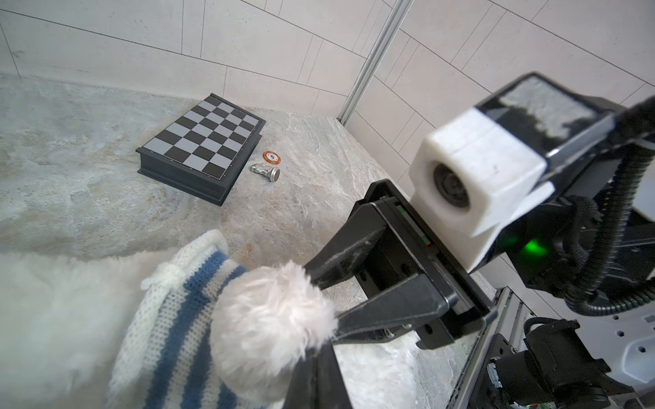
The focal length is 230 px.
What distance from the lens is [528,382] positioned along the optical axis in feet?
1.124

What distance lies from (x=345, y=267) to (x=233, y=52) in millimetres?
582

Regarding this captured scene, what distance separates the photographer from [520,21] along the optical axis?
1.721 feet

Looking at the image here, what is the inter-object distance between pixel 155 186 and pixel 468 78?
764 millimetres

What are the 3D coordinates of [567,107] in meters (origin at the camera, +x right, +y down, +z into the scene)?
(0.075, -0.031, 0.068)

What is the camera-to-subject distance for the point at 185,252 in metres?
0.111

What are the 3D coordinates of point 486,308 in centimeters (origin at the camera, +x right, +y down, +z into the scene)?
(9.1, 4.5, 12.1)

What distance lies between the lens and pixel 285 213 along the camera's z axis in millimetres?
427

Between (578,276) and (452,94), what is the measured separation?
63.4 centimetres

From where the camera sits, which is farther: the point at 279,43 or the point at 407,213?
the point at 279,43

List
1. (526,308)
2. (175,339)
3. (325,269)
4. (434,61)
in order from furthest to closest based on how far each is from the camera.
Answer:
(434,61) → (526,308) → (325,269) → (175,339)

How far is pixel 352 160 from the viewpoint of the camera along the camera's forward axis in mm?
695

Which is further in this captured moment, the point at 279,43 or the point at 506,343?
the point at 279,43

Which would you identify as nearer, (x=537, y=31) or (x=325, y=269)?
(x=325, y=269)

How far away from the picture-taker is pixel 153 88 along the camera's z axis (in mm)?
489

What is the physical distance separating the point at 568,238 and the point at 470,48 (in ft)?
2.127

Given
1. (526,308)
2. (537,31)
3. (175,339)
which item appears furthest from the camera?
(526,308)

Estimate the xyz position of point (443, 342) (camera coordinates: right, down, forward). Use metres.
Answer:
(0.080, 0.072, 0.142)

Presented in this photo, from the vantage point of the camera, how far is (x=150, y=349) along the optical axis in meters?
0.094

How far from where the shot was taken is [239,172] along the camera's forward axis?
0.433m

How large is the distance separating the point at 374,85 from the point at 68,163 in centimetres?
81.1

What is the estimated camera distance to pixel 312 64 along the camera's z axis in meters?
0.670

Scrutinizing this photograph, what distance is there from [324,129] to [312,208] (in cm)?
37.2
